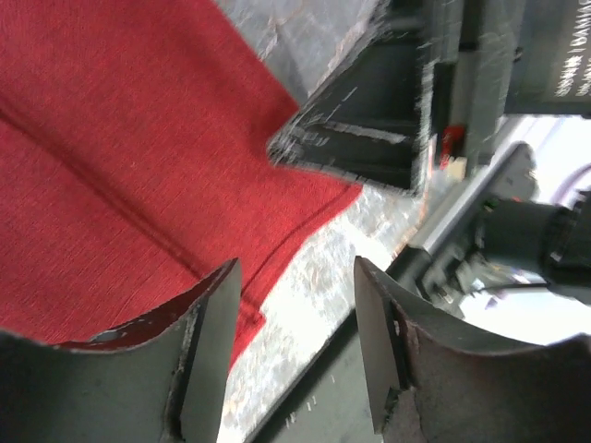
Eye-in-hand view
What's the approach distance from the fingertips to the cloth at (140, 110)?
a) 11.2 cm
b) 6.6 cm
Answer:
b) 6.6 cm
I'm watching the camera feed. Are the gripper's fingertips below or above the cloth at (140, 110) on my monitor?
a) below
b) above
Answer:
a) below
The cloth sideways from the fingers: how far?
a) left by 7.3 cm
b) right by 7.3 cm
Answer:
a) left by 7.3 cm
